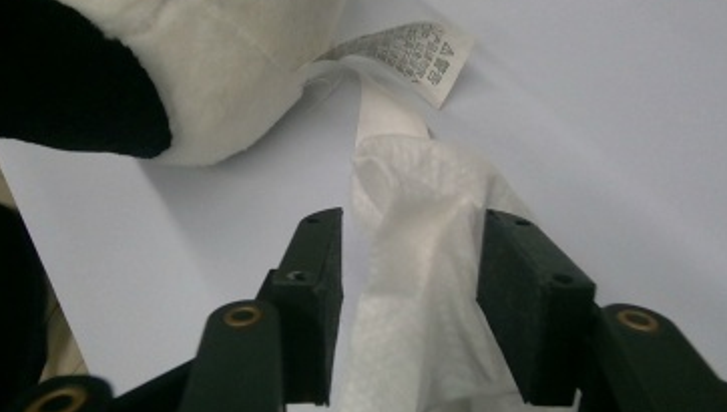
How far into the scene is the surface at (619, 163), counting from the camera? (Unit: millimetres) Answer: 169mm.
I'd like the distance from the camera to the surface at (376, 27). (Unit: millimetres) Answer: 220mm.
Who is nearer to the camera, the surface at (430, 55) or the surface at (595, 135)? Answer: The surface at (595, 135).
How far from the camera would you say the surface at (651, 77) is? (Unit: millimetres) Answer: 181mm.
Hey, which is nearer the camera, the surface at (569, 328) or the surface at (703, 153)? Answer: The surface at (569, 328).
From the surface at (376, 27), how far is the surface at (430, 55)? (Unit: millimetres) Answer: 35mm.
